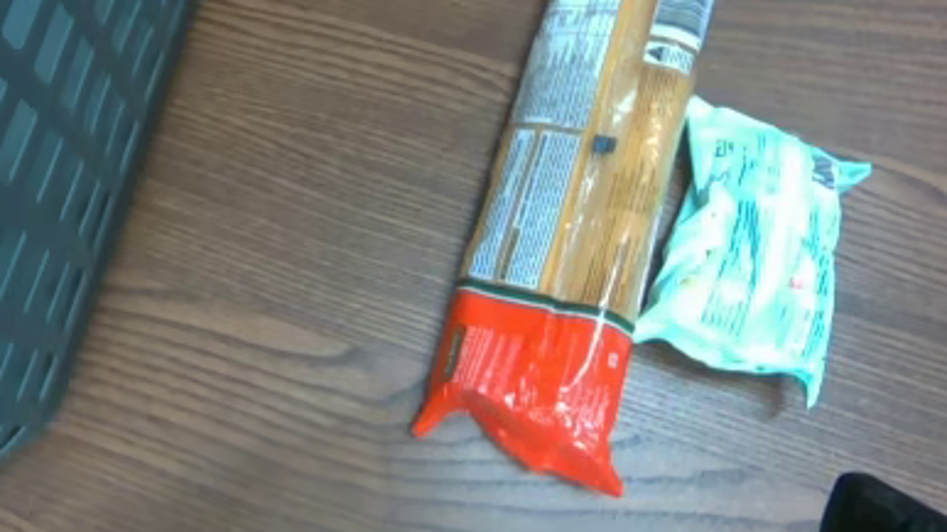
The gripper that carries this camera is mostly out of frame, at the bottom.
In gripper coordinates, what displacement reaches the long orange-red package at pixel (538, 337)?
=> 6.3 cm right, then 10.9 cm down, then 20.7 cm forward
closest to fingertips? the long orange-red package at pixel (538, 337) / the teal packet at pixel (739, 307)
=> long orange-red package
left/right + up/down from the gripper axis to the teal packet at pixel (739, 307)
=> 14.8 cm right, then 10.1 cm down
